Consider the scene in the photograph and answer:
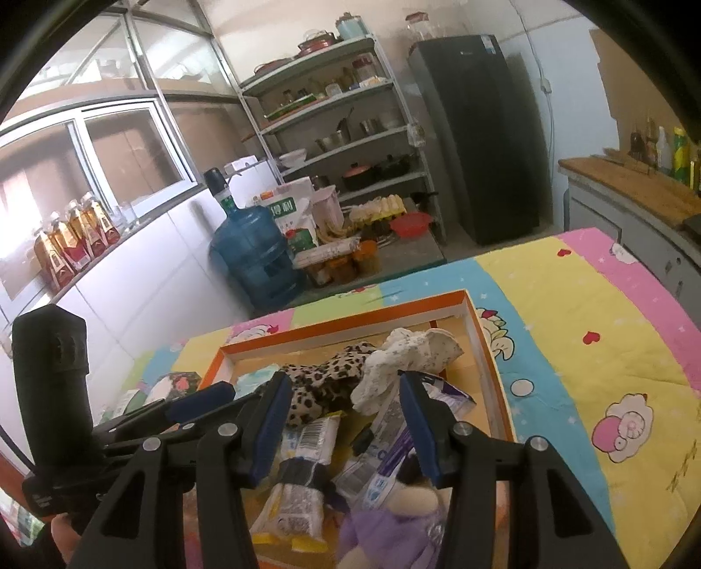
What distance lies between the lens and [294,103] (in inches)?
55.28

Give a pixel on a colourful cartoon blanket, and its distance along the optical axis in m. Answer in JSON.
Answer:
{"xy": [570, 328], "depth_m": 0.180}

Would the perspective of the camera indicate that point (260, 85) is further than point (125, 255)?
Yes

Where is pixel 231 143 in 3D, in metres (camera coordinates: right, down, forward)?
(-0.805, -1.125, 1.493)

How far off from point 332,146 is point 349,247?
1.21 m

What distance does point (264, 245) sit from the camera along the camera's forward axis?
37.60 inches

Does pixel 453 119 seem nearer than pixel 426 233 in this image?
No

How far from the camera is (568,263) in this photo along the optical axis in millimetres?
236

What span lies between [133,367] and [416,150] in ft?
6.24

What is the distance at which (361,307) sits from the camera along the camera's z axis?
33.2cm

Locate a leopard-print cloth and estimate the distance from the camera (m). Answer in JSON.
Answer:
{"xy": [324, 385], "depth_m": 0.183}

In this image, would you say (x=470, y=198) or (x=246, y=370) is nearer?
(x=246, y=370)

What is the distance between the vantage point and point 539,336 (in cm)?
19.2

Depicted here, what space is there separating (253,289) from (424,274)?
85.6 centimetres

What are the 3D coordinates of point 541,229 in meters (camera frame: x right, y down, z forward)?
(1.507, -0.589, 1.618)

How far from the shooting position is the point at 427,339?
6.66 inches

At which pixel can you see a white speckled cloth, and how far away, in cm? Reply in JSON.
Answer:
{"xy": [408, 355], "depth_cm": 16.3}

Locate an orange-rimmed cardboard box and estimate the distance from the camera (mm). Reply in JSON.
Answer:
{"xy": [351, 320], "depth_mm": 269}

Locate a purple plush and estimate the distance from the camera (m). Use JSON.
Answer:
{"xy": [394, 525], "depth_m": 0.091}

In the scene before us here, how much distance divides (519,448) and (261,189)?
67.83 inches

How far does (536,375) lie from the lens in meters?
0.17

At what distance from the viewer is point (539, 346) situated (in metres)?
0.19
